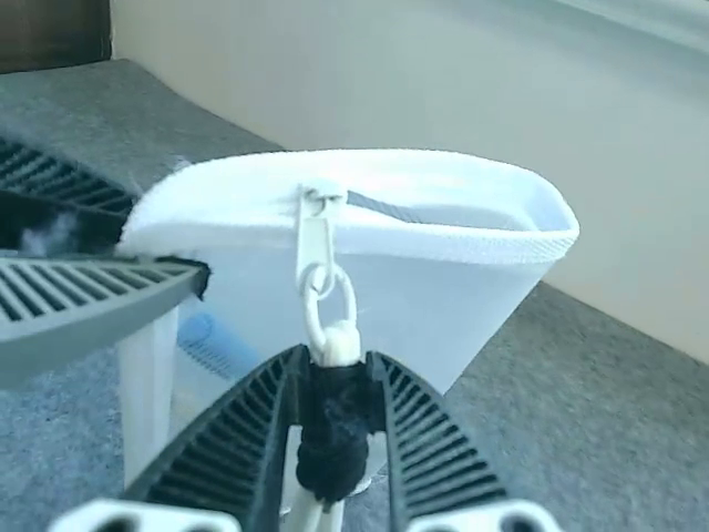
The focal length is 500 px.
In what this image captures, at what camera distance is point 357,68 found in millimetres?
517

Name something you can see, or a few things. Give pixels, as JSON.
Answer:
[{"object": "pouch", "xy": [443, 255]}]

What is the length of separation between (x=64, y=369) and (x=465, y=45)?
0.407 m

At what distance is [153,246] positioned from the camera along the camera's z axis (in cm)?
11.8

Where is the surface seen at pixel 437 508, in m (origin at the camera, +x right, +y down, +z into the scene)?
(0.011, 0.038, 0.078)

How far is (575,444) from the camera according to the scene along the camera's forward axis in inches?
13.84

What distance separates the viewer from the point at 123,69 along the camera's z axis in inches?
26.83

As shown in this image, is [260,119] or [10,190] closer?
[10,190]

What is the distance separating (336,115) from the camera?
21.90 inches

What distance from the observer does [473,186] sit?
0.150m

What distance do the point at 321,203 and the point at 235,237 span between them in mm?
23

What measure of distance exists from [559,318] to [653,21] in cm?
25.5

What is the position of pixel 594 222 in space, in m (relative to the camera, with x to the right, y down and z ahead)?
(0.213, -0.041, 0.471)

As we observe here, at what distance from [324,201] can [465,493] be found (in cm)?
7.4

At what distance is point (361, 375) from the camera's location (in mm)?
119

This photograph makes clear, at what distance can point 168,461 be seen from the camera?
0.270ft

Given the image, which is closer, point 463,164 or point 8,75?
point 463,164

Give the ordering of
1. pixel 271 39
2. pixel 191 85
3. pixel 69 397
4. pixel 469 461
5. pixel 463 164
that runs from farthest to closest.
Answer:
1. pixel 191 85
2. pixel 271 39
3. pixel 69 397
4. pixel 463 164
5. pixel 469 461
